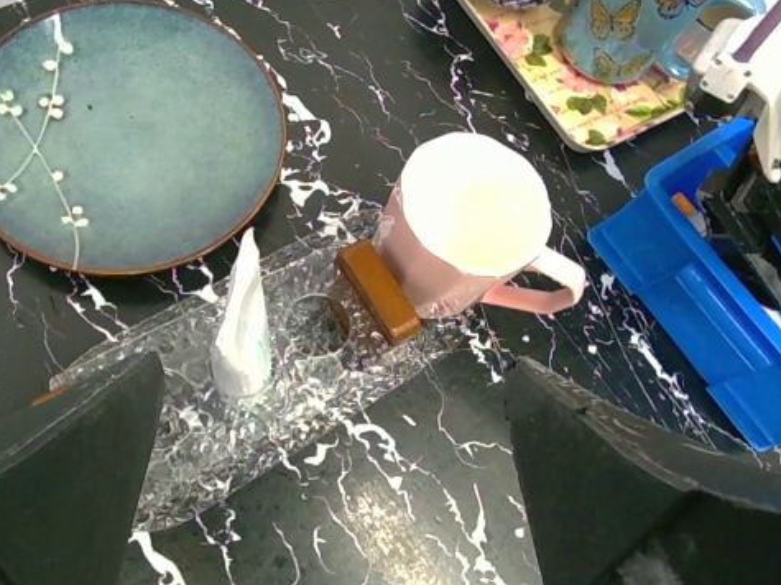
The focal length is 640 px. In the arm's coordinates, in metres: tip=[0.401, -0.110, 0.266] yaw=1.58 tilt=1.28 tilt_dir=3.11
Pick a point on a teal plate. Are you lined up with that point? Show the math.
Teal plate: pixel (117, 127)
Going straight down, the gripper lands at: (270, 489)
Offset right in the image ≈ -0.118 m
Offset up in the image ≈ 0.233 m
Image right, in the arm's axes = (cos(yaw), sin(yaw)) = (cos(1.58), sin(1.58)) = (-0.009, 1.000)
Image up, in the arm's axes = (-sin(yaw), cos(yaw)) = (-1.000, -0.009)
Move = offset right · image right + offset up · image up = -0.118 · (-0.009, 1.000) + 0.233 · (-1.000, -0.009) = (-0.232, -0.120) m
New position = tip + move = (0.401, -0.110) + (-0.232, -0.120) = (0.169, -0.230) m
Distance to move = √((-0.232)² + (-0.120)²) = 0.261 m
Lined up (within 0.02 m)? 0.261 ≥ 0.02, so no
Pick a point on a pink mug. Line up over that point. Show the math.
Pink mug: pixel (464, 224)
Going straight down, the gripper lands at: (270, 489)
Offset right in the image ≈ 0.087 m
Offset up in the image ≈ 0.120 m
Image right, in the arm's axes = (cos(yaw), sin(yaw)) = (cos(1.58), sin(1.58)) = (-0.009, 1.000)
Image up, in the arm's axes = (-sin(yaw), cos(yaw)) = (-1.000, -0.009)
Move = offset right · image right + offset up · image up = 0.087 · (-0.009, 1.000) + 0.120 · (-1.000, -0.009) = (-0.121, 0.086) m
New position = tip + move = (0.401, -0.110) + (-0.121, 0.086) = (0.280, -0.024) m
Distance to move = √((-0.121)² + 0.086²) = 0.148 m
Lined up before moving (within 0.02 m)? 0.148 ≥ 0.02, so no
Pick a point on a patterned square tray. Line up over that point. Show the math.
Patterned square tray: pixel (592, 117)
Going straight down, the gripper lands at: (270, 489)
Offset right in the image ≈ 0.244 m
Offset up in the image ≈ 0.293 m
Image right, in the arm's axes = (cos(yaw), sin(yaw)) = (cos(1.58), sin(1.58)) = (-0.009, 1.000)
Image up, in the arm's axes = (-sin(yaw), cos(yaw)) = (-1.000, -0.009)
Move = offset right · image right + offset up · image up = 0.244 · (-0.009, 1.000) + 0.293 · (-1.000, -0.009) = (-0.295, 0.241) m
New position = tip + move = (0.401, -0.110) + (-0.295, 0.241) = (0.106, 0.131) m
Distance to move = √((-0.295)² + 0.241²) = 0.381 m
Lined up before moving (within 0.02 m)? 0.381 ≥ 0.02, so no
